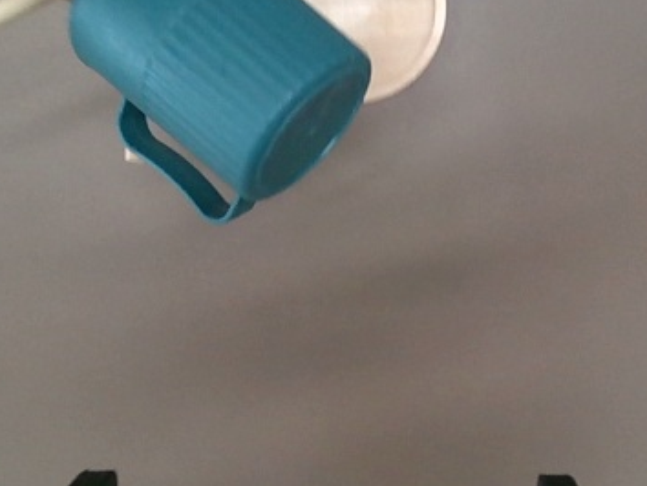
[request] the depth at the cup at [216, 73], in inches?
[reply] about 9.9in
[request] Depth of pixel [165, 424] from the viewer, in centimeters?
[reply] about 58.6cm
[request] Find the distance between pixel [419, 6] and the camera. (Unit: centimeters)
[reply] about 50.0cm
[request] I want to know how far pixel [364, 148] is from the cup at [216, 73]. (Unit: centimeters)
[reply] about 28.8cm
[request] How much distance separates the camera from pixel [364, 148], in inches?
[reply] about 20.9in
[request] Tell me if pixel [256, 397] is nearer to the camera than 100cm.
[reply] yes
